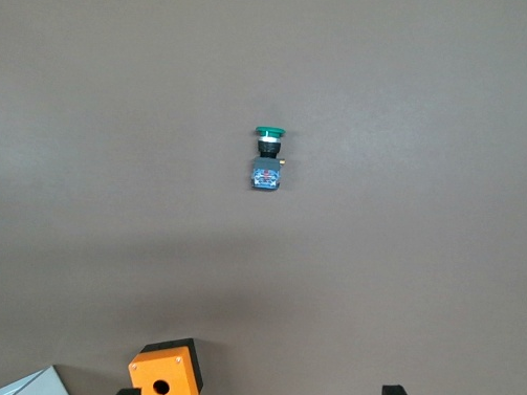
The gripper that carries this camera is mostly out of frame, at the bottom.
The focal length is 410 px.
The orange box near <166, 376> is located 16.0 in from the end effector's fingertips.
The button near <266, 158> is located 15.8 in from the end effector's fingertips.
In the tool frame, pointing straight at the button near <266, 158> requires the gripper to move up.
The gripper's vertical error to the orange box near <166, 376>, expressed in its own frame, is 6.0 in down.
